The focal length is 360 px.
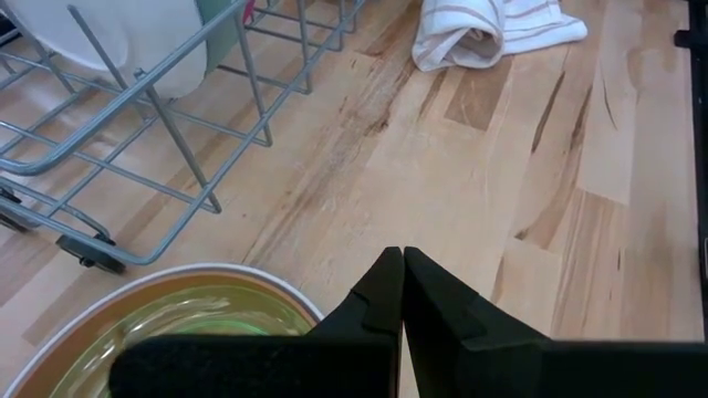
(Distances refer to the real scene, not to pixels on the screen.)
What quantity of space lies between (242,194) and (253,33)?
0.234 metres

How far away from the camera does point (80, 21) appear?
0.221m

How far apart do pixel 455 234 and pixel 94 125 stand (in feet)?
0.786

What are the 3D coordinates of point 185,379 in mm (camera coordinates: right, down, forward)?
(-17, 18, 36)

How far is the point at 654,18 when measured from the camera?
1.499 feet

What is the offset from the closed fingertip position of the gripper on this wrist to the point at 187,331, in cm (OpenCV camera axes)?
(-11.6, 6.1, 11.2)

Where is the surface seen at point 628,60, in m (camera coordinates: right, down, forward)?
(0.316, -0.165, 0.411)

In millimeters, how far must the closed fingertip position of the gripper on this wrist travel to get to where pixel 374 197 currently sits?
195

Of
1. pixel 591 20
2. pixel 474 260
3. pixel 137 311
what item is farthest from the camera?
pixel 591 20

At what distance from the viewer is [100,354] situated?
0.207 metres

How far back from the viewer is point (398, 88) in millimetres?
377

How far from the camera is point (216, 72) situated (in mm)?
387

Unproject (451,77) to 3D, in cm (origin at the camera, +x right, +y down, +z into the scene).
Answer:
(10.3, -13.6, 38.8)

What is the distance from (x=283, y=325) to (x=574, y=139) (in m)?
0.314

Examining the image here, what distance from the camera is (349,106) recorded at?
1.187ft

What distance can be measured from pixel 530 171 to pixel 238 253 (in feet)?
0.852

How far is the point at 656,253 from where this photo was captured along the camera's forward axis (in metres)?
0.278

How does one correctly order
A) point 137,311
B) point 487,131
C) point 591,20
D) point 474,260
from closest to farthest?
point 137,311 → point 474,260 → point 487,131 → point 591,20

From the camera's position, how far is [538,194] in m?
0.307

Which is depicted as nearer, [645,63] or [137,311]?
[137,311]

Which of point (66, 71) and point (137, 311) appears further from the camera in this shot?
point (66, 71)

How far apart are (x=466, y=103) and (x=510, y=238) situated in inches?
6.09

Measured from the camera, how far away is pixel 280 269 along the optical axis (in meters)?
0.268

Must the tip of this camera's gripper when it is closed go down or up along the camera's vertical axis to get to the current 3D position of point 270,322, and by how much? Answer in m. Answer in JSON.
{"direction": "down", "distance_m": 0.056}

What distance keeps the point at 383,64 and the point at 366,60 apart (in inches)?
0.79

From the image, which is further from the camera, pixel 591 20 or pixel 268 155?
pixel 591 20

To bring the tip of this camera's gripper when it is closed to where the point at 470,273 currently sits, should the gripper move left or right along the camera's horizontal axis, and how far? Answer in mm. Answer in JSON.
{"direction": "right", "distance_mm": 75}
